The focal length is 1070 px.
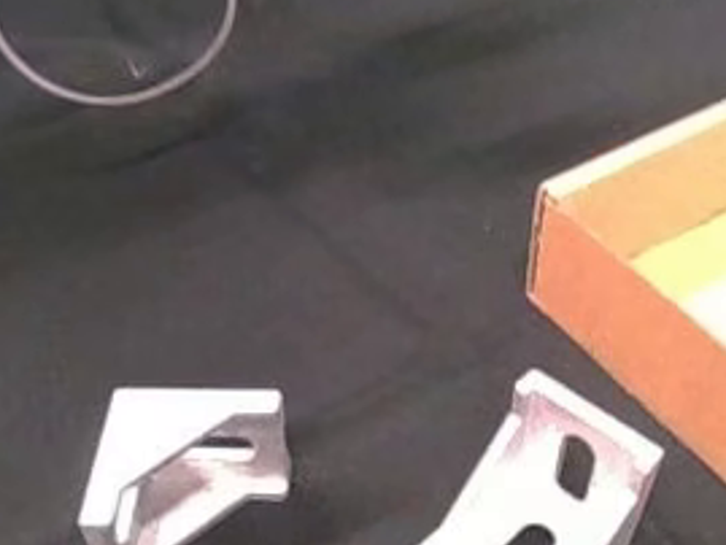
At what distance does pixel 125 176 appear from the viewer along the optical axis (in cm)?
35.9

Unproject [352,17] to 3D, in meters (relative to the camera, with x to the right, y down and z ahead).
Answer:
(-0.005, -0.098, 0.431)

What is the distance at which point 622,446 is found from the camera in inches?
8.93

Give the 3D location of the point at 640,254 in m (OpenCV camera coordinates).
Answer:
(0.083, -0.004, 0.328)

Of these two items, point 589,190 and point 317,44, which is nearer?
point 589,190

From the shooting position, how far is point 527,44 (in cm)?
41.8

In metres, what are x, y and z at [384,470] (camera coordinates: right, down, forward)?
(0.005, 0.051, 0.272)

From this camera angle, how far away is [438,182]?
35.7 centimetres

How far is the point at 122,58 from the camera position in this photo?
408 mm

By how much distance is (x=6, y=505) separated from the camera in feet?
0.86

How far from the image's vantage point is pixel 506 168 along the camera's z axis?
0.36m

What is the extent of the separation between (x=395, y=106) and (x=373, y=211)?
58 millimetres

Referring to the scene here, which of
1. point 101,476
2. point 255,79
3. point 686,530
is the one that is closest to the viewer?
point 101,476

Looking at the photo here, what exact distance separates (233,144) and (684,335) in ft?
0.57

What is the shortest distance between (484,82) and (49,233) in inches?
6.52

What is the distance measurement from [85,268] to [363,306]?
8.7 centimetres

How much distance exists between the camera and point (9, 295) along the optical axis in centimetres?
31.8

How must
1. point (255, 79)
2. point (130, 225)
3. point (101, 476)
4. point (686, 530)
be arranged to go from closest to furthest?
point (101, 476), point (686, 530), point (130, 225), point (255, 79)

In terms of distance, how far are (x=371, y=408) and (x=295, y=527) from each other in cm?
4.3

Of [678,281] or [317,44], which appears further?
[317,44]

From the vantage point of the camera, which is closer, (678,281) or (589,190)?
(589,190)

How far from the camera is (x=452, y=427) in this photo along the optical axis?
28.3cm

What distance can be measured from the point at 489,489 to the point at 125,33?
0.25m
